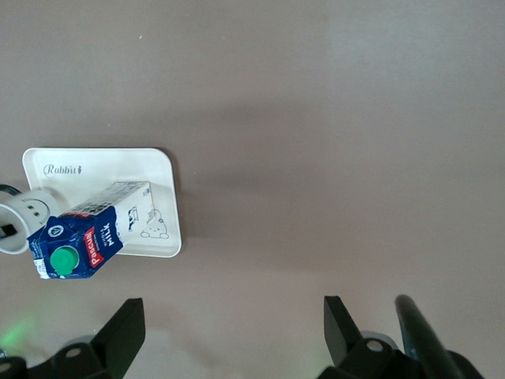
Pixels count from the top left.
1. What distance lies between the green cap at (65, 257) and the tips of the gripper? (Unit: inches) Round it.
around 13in
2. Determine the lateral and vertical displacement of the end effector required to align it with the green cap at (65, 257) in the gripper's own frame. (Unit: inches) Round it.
left by 9in, down by 2in
